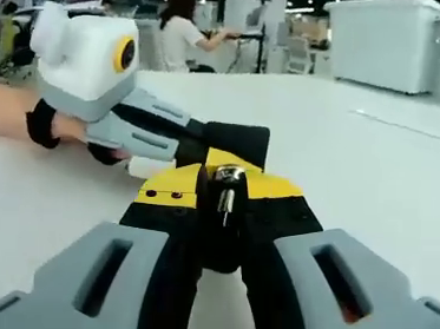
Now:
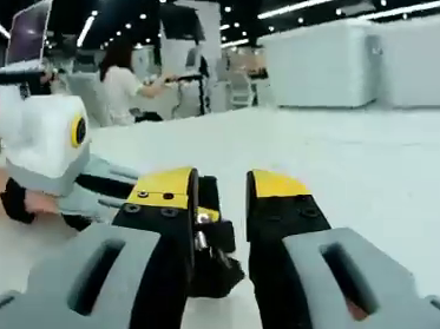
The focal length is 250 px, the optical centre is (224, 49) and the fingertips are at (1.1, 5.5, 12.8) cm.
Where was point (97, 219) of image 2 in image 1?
[126, 153]
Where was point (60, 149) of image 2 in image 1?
[100, 70]
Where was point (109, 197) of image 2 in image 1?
[145, 131]
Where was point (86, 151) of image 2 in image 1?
[131, 80]
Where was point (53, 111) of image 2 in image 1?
[98, 29]
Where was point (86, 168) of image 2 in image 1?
[127, 98]
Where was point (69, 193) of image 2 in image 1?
[101, 120]
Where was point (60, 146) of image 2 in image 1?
[100, 67]
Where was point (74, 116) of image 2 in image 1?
[122, 37]
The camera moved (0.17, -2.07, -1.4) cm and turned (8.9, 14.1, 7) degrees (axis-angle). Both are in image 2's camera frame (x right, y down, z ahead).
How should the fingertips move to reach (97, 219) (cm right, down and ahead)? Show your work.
Match in image 1: (126, 153)
Lens distortion: too large to triangulate
Depth by eye ≈ 13.3 cm
Right of the camera ≈ -9.3 cm
Down from the camera ≈ 12.5 cm
From the fingertips = (right, down, depth) − fingertips = (-9.3, 12.5, 13.3) − (1.1, 5.5, 12.8) = (-10.4, 7.0, 0.5) cm
Between the fingers? no
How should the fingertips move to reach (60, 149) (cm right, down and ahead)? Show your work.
Match in image 1: (100, 70)
Lens distortion: too large to triangulate
Depth by eye ≈ 13.7 cm
Right of the camera ≈ -11.5 cm
Down from the camera ≈ 7.0 cm
From the fingertips = (right, down, depth) − fingertips = (-11.5, 7.0, 13.7) − (1.1, 5.5, 12.8) = (-12.6, 1.5, 0.9) cm
Between the fingers? no
